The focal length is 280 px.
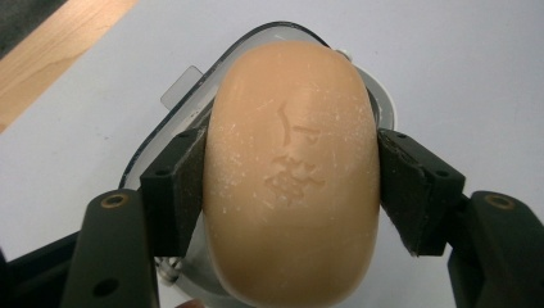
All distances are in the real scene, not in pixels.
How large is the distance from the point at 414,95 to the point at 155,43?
0.175 m

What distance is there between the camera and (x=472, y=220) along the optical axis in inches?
2.54

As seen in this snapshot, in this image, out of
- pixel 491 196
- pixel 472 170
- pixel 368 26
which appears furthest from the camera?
pixel 368 26

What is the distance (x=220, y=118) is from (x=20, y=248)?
0.539 ft

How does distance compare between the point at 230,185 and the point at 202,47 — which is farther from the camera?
the point at 202,47

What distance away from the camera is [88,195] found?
0.168 metres

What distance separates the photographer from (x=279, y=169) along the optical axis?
0.075 metres

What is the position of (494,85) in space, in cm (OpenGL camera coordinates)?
(14.6, 4.5, -18.1)

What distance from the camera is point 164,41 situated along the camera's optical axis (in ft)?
0.617

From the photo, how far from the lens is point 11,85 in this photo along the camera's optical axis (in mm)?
203

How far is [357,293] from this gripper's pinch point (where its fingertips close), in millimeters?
105

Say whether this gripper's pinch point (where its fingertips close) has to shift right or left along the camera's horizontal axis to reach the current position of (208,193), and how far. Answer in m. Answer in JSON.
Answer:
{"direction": "left", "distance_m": 0.024}

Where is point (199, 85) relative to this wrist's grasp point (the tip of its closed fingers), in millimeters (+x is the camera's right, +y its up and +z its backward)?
(-34, 23, -3)

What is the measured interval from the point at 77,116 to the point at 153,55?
0.204 ft

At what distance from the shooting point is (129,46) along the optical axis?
18.7cm

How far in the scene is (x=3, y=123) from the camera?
19.5cm

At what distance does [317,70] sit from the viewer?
0.085 m

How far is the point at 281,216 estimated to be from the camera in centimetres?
7.4

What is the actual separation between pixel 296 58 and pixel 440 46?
15.2cm

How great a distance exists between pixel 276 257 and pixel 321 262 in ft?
0.041

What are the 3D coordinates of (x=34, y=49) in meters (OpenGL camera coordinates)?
(-0.178, 0.078, -0.206)

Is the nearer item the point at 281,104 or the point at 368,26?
the point at 281,104

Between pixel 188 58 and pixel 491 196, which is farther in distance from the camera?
pixel 188 58

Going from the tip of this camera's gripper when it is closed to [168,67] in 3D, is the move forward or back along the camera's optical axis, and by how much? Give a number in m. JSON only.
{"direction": "forward", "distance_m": 0.077}

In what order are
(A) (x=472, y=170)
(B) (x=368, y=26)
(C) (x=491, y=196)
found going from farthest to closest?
(B) (x=368, y=26) → (A) (x=472, y=170) → (C) (x=491, y=196)

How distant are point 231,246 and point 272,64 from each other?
56 millimetres

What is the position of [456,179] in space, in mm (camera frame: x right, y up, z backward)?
(45, -6, -68)
